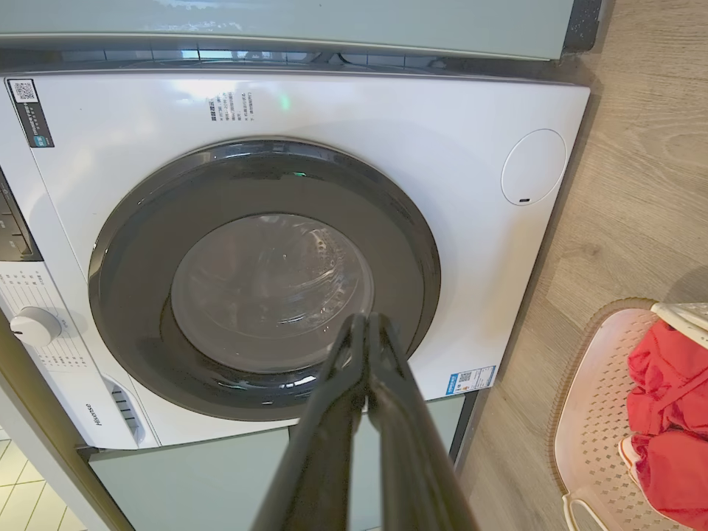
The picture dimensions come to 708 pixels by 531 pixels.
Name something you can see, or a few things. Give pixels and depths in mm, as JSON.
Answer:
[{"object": "round cover", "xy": [534, 167], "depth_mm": 547}, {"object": "wooden floor", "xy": [704, 147], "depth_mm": 392}, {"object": "white knob", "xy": [36, 326], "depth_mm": 491}, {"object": "laundry basket", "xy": [578, 413], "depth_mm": 458}, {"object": "white washer", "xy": [248, 117], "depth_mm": 430}]

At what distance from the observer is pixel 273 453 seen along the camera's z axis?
759 millimetres

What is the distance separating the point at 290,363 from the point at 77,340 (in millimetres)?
318

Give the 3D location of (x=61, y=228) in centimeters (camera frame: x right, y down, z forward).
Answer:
(-36.4, -4.5, 45.0)

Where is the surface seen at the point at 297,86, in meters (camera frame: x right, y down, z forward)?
(-0.067, -0.211, 0.428)

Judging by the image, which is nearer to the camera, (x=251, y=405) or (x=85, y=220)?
(x=85, y=220)

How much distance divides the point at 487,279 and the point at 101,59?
624mm

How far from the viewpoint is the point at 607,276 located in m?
0.534

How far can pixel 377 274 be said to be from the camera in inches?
22.15

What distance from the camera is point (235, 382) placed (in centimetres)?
61.6

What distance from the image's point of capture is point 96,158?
42.1 cm

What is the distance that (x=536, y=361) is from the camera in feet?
2.313

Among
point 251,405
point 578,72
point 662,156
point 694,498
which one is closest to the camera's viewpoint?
point 694,498

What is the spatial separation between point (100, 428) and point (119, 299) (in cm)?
30.3

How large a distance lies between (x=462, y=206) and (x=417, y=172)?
0.315 feet

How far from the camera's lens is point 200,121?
0.423m

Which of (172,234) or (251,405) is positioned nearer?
(172,234)

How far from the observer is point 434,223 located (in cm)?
55.3
